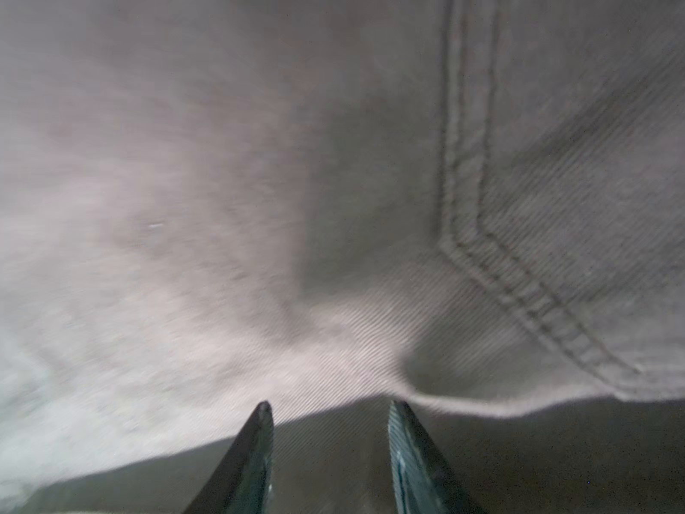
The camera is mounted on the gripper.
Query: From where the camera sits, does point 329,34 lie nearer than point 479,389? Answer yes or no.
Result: yes
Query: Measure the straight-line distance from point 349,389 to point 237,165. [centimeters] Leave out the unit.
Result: 9.4
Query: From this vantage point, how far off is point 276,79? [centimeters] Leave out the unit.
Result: 8.2
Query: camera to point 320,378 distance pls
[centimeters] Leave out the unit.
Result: 12.4
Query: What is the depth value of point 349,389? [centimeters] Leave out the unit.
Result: 12.4
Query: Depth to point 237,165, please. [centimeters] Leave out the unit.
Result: 9.3
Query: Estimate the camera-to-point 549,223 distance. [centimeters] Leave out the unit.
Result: 8.3
